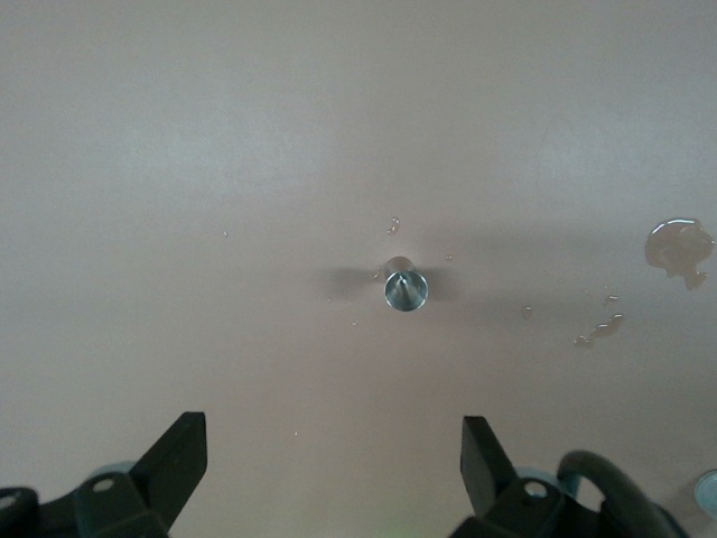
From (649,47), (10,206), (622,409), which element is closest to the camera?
(649,47)

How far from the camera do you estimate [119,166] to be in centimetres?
57.3

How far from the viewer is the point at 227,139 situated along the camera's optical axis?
0.566 meters

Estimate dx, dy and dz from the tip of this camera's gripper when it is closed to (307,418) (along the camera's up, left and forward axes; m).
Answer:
(-0.151, 0.070, 0.476)

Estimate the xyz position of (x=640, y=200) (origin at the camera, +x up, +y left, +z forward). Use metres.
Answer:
(0.099, -0.374, 0.578)

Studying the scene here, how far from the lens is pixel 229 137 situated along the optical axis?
0.565 m

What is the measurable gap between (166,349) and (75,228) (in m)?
0.206

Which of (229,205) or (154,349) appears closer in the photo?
(229,205)

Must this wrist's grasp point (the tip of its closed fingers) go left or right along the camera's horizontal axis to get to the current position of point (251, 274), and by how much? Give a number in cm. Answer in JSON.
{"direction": "left", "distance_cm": 14.2}

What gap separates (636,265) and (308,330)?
1.524 feet

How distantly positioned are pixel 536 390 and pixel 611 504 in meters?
0.575

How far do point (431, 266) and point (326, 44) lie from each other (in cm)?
31.6

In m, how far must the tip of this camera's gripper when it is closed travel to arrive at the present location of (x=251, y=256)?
0.461

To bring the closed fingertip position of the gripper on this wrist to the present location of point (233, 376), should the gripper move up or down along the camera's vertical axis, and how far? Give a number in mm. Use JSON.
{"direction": "down", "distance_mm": 86}

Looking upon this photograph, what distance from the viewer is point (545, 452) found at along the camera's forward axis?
649 millimetres

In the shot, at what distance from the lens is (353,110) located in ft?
1.832

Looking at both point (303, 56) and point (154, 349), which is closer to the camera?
point (303, 56)

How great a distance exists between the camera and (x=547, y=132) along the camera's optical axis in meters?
0.562

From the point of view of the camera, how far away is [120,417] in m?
0.641

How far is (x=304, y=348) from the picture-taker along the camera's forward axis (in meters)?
0.619

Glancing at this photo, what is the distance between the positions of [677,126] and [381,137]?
1.264 feet

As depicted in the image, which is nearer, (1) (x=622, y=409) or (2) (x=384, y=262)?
(2) (x=384, y=262)

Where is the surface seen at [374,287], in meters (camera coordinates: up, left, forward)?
(-0.019, -0.018, 0.602)

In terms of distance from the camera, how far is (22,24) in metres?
0.541

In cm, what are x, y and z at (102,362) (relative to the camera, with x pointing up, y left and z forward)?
(-12.9, 37.6, 62.5)

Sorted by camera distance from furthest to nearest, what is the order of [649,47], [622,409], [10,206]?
1. [622,409]
2. [10,206]
3. [649,47]

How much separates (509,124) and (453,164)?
8.7 cm
